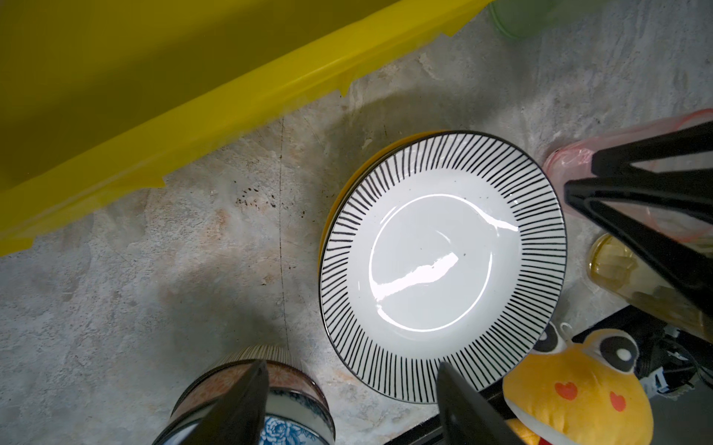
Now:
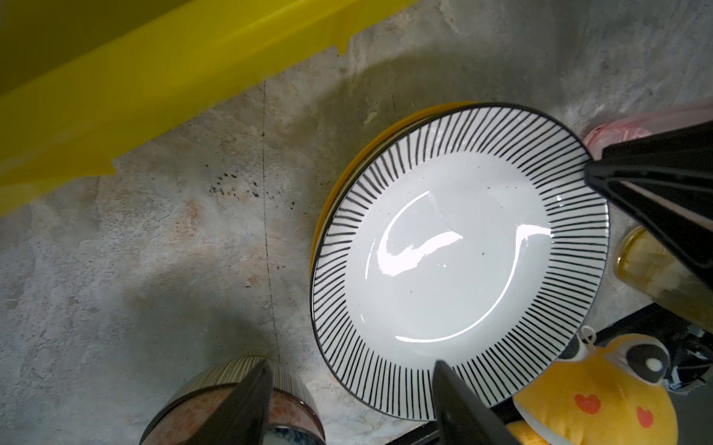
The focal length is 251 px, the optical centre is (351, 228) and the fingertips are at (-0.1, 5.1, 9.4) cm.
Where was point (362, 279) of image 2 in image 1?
[361, 275]
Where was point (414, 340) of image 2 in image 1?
[408, 330]
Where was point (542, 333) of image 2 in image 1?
[520, 324]
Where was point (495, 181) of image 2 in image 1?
[469, 192]
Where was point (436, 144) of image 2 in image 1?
[418, 163]
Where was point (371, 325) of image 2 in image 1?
[370, 316]
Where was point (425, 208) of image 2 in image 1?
[412, 213]
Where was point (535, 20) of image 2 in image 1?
[496, 67]
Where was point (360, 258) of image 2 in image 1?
[360, 256]
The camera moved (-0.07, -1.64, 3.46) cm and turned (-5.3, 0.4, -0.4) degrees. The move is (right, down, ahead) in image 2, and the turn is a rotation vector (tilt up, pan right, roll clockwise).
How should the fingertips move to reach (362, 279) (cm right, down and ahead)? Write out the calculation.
Match in image 1: (361, 275)
Lens distortion: small
Without the rotation = (361, 275) rotated by (5.3, -0.4, 0.4) degrees = (359, 251)
Parallax in y = 251 − 279 = -28 px
Pixels from centre = 251 − 228 = 23 px
Depth = (focal length × move down − pixels from centre × move ahead) / parallax = (251 × (-1.64) − 23 × 3.46) / (-28) = (-411.64 − 79.58) / (-28) = -491.22 / (-28) = 17.5 cm
Right of the camera ≈ 0.8 cm
Down from the camera ≈ 3.3 cm
Offset = (right, down, depth) − fingertips = (0.8, 3.3, 17.5) − (-0.1, 5.1, 9.4) = (0.9, -1.8, 8.1) cm
If I closed now, would that point be between the fingertips? no
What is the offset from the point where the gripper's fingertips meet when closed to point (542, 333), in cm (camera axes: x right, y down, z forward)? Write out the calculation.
Match in image 1: (520, 324)
Lens distortion: small
Without the rotation = (520, 324) rotated by (5.3, -0.4, 0.4) degrees = (512, 299)
Parallax in y = 299 − 333 = -34 px
Pixels from centre = 299 − 228 = 71 px
Depth = (focal length × move down − pixels from centre × move ahead) / parallax = (251 × (-1.64) − 71 × 3.46) / (-34) = (-411.64 − 245.66) / (-34) = -657.3 / (-34) = 19.3 cm
Right of the camera ≈ 14.7 cm
Down from the camera ≈ 7.6 cm
Offset = (right, down, depth) − fingertips = (14.7, 7.6, 19.3) − (-0.1, 5.1, 9.4) = (14.8, 2.5, 9.9) cm
If I closed now, would that point be between the fingertips? no
